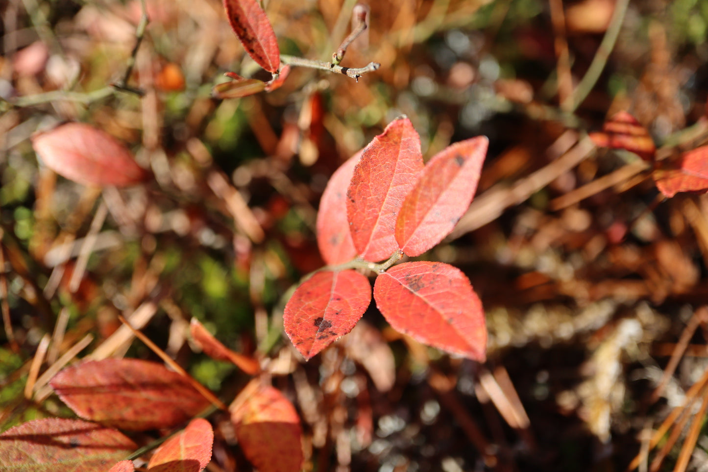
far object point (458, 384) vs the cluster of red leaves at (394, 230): Point (458, 384).
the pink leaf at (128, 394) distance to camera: 13.5 centimetres.
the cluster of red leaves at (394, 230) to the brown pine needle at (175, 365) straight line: 7.6 centimetres.
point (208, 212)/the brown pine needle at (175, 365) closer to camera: The brown pine needle at (175, 365).
